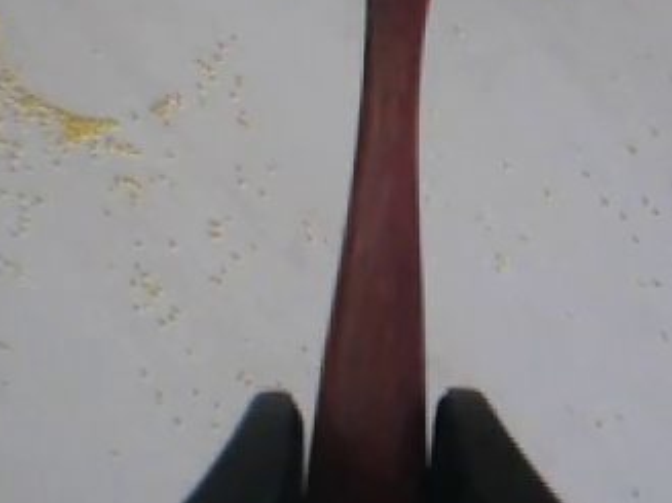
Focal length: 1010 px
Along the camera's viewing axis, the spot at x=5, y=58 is 335 mm out.
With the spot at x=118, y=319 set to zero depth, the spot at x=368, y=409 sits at -241 mm.
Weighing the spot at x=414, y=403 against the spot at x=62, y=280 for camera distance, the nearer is the spot at x=414, y=403.
